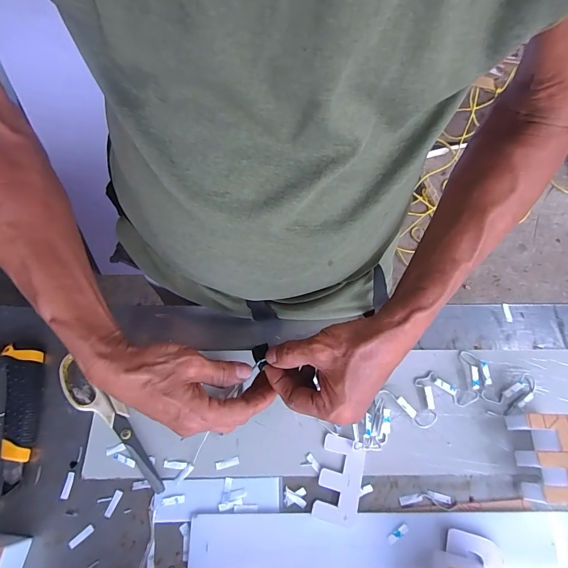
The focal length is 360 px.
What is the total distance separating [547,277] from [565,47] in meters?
1.38

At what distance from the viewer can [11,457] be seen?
0.39 m

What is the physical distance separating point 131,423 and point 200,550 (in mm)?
149

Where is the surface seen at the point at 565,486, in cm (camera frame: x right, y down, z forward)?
(28.0, 20.1, 35.6)

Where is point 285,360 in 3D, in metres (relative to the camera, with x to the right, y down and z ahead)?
(0.001, 0.068, 0.319)

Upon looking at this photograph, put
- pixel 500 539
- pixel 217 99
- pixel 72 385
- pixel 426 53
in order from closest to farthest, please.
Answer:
pixel 426 53, pixel 217 99, pixel 500 539, pixel 72 385

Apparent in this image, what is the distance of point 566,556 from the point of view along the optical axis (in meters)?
0.36

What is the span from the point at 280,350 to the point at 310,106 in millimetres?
203

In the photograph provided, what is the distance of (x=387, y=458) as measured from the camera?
0.40m

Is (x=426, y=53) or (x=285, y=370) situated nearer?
(x=426, y=53)

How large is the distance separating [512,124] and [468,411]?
308 mm

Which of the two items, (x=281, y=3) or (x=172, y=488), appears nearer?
(x=281, y=3)

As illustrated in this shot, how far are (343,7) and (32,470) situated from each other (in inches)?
19.85

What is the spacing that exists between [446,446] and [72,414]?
431 mm

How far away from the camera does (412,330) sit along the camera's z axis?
0.938 feet

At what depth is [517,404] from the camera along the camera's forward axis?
41.8 cm

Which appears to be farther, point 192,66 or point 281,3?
point 192,66

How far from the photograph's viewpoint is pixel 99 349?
278mm

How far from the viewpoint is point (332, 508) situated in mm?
375

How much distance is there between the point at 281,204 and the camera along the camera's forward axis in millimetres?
254

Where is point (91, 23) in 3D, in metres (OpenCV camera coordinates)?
(-0.111, -0.150, 0.206)

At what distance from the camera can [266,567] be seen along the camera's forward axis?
35.8cm

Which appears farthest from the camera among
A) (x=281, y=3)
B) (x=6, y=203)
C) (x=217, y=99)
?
(x=6, y=203)
